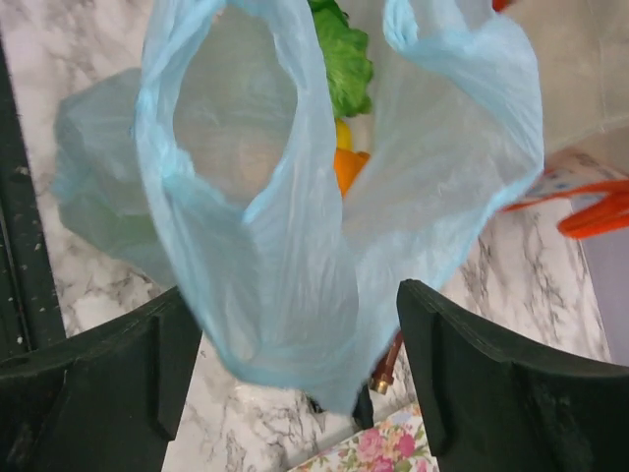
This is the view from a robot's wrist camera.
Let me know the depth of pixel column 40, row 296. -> 32.9 centimeters
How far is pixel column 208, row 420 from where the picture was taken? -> 36.7 centimeters
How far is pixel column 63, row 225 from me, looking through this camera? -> 34.1 centimeters
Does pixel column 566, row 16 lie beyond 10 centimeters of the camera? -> Yes
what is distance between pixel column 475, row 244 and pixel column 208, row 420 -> 39.5 centimeters
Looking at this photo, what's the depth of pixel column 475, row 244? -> 52.8 centimeters
